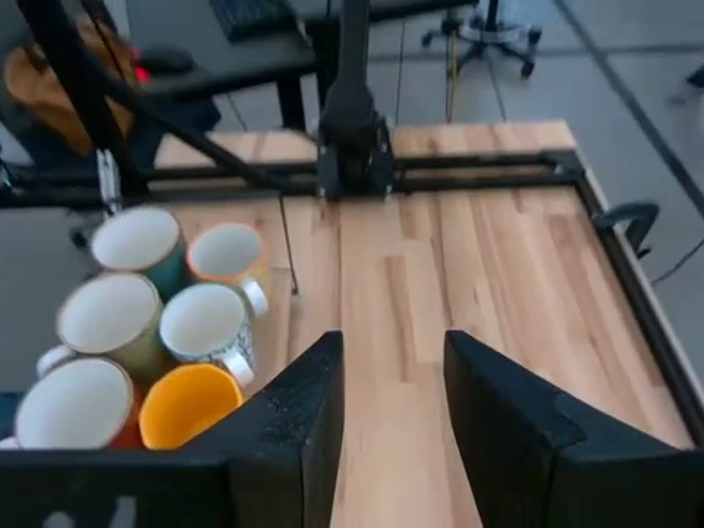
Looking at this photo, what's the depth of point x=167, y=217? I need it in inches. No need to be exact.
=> I'd say 21 inches.
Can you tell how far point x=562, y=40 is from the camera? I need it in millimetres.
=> Looks like 3054 millimetres.
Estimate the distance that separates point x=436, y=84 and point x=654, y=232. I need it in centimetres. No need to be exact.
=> Somewhere around 142 centimetres.
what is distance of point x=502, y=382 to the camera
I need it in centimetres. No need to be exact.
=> I'd say 8 centimetres.
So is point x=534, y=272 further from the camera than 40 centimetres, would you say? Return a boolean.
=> true
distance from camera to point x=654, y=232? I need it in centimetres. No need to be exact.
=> Roughly 195 centimetres from the viewpoint.
